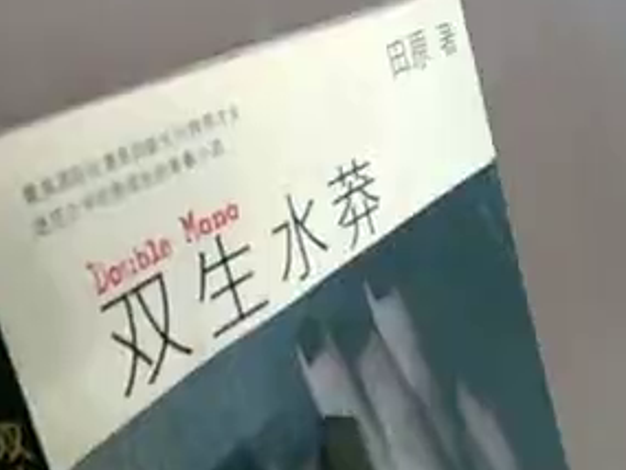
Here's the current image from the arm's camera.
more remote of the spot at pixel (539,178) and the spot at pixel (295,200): The spot at pixel (539,178).
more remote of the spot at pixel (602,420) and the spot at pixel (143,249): The spot at pixel (602,420).
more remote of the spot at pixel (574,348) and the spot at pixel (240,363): The spot at pixel (574,348).
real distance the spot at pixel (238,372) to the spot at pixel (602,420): 18.9 cm.
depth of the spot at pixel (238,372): 15.9 cm.
